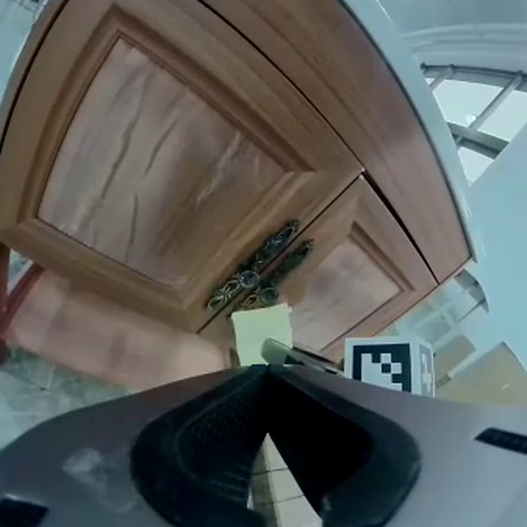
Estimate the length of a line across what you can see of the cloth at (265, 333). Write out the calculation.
Actual size ~ 7.5 cm
Opposite edges: (235, 339), (291, 329)
Size in the image = sqrt((291 - 235)**2 + (339 - 329)**2) = 57 px
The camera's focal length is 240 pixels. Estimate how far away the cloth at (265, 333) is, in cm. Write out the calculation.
Distance from the camera = focal length * actual size / size in the image = 240 * 7.5 / 57 = 31.6 cm
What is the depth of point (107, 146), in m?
0.162
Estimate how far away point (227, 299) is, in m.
0.265
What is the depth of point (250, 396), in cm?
9.0
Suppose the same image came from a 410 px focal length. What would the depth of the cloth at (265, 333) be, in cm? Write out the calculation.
Distance from the camera = focal length * actual size / size in the image = 410 * 7.5 / 57 = 53.9 cm
